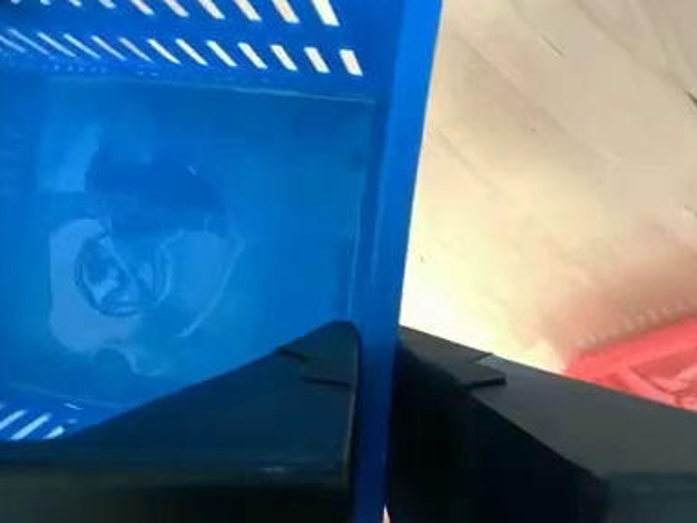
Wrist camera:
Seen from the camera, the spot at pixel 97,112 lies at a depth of 8 inches.
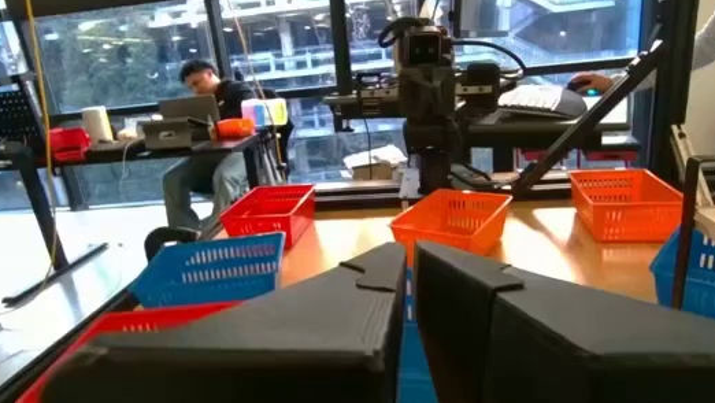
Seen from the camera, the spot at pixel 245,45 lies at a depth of 125 inches.
